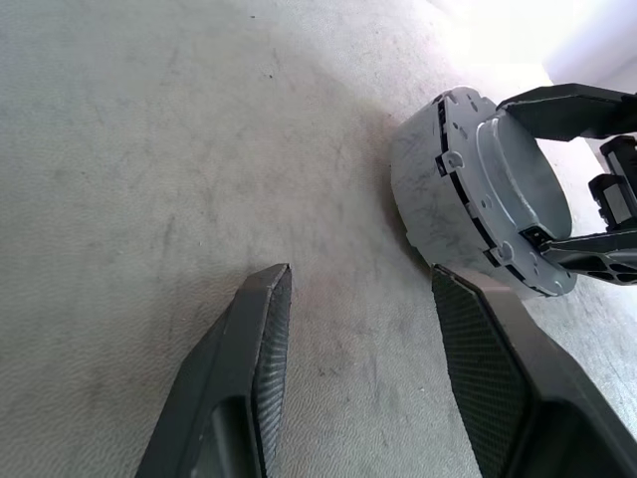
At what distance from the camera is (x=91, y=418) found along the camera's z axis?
72 millimetres

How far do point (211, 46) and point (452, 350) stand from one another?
12.8 centimetres

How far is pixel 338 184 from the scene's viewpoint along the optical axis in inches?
5.67

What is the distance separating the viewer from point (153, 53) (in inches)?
4.67

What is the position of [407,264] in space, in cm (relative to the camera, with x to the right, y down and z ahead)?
(3.4, 0.9, 15.2)

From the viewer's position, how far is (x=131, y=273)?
0.091 metres

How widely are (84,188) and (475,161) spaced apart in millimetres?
123

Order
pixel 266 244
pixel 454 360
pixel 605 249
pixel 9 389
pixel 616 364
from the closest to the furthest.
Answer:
pixel 9 389
pixel 454 360
pixel 266 244
pixel 605 249
pixel 616 364

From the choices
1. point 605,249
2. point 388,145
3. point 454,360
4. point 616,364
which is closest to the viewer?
point 454,360

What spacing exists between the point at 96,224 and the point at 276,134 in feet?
0.223

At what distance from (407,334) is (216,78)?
112mm

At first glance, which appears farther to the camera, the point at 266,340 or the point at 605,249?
the point at 605,249

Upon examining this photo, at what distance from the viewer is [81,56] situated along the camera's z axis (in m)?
0.113

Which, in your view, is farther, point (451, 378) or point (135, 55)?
point (135, 55)

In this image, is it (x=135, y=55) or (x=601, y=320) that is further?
(x=601, y=320)

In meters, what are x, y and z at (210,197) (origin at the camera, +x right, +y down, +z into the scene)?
(-0.031, -0.012, 0.109)

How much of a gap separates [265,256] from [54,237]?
0.050m

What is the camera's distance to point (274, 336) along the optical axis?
3.45 inches

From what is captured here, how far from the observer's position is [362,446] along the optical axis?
10.3cm

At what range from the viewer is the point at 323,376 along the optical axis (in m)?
0.106

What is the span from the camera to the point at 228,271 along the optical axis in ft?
0.329

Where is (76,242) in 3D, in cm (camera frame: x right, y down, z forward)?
(-5.6, 0.0, 8.9)

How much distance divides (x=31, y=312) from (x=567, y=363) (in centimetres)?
9.8
